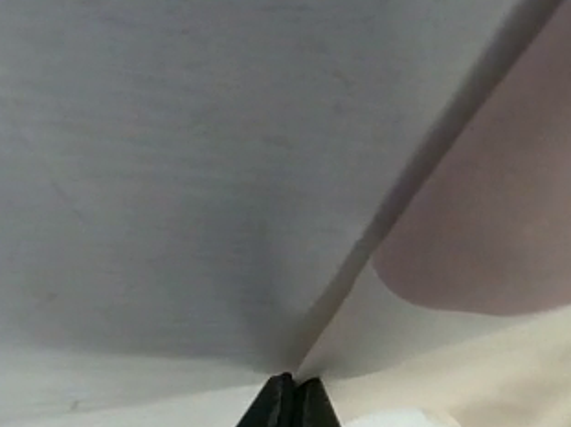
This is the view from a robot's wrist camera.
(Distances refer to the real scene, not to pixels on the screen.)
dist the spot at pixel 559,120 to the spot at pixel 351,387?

9.0 cm

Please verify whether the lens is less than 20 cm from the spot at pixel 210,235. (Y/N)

Y

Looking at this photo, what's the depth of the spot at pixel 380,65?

8.4 cm

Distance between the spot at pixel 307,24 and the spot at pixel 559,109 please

4.1 cm

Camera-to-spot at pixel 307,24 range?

7.7 cm

